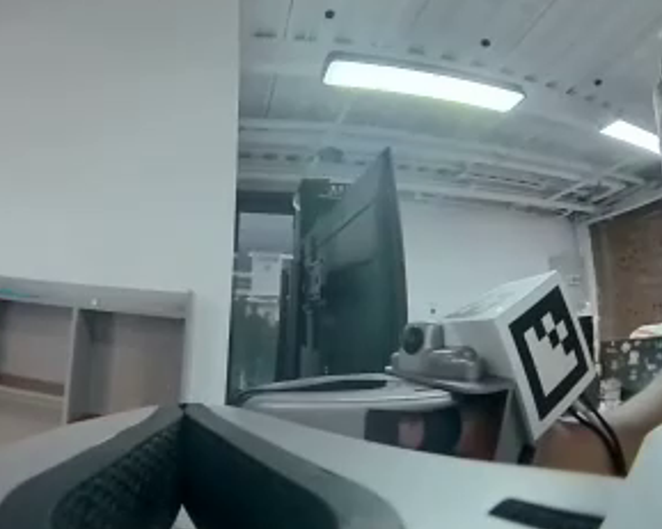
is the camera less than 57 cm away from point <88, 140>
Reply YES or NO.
NO
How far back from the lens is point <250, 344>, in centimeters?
346.2 cm
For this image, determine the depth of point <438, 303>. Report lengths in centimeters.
407.6 cm
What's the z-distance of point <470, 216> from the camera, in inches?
173.4 in
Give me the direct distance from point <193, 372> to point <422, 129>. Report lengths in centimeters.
285.8 cm
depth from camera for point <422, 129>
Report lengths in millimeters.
3009 mm
